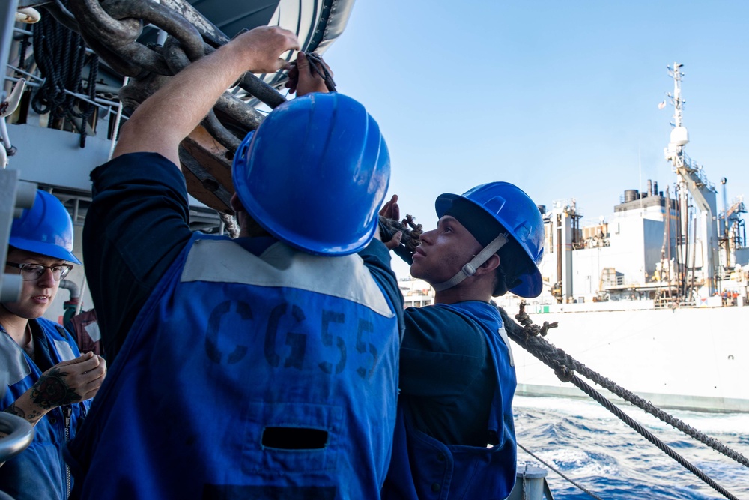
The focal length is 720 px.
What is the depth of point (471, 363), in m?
1.368
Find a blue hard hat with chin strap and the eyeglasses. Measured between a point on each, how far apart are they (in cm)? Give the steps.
Blue hard hat with chin strap: pixel (315, 173), depth ≈ 100.0 cm
Eyeglasses: pixel (40, 270), depth ≈ 161.2 cm
Offset across the image ≈ 68.2 cm
Depth offset = 161.2 - 100.0 = 61.2 cm
Straight-line distance = √(offset across the image² + depth offset²) = √(68.2² + 61.2²) = 91.6 cm
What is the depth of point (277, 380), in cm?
91.9
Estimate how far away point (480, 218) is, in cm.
173.9
